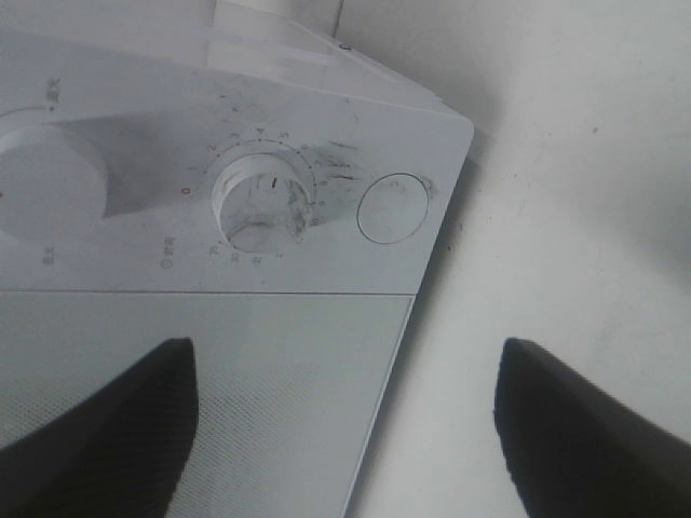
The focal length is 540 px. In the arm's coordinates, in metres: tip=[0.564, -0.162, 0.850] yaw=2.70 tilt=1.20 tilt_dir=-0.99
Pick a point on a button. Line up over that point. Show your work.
Button: pixel (394, 207)
Where the gripper would land: (679, 362)
Gap right in the image ≈ -0.096 m
Gap up in the image ≈ 0.062 m
Image right, in the arm's axes = (cos(yaw), sin(yaw)) = (cos(2.70), sin(2.70)) = (-0.904, 0.427)
Image up, in the arm's axes = (-sin(yaw), cos(yaw)) = (-0.427, -0.904)
Move = gap right × image right + gap up × image up = -0.096 × (-0.904, 0.427) + 0.062 × (-0.427, -0.904) = (0.060, -0.097) m
Goal = tip + move = (0.564, -0.162) + (0.060, -0.097) = (0.624, -0.259) m
Length of the move = √(0.060² + (-0.097)²) = 0.114 m
Lined up before moving (within 0.02 m)? 0.114 ≥ 0.02, so no
